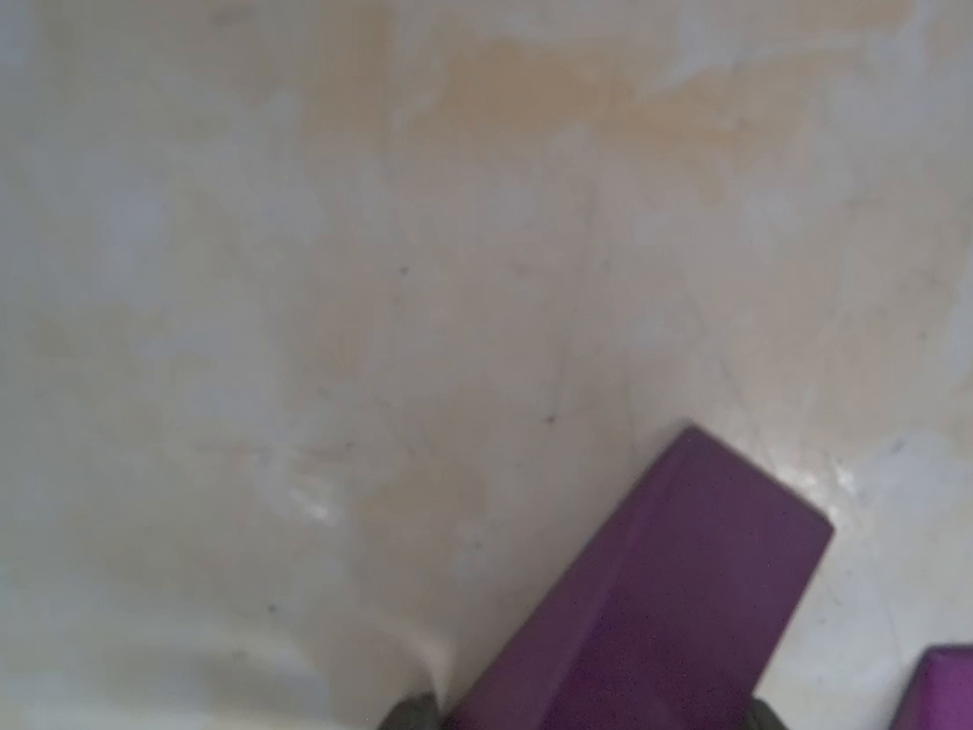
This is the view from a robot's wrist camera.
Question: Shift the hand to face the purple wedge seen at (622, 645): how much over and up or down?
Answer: right by 0.007 m, up by 0.026 m

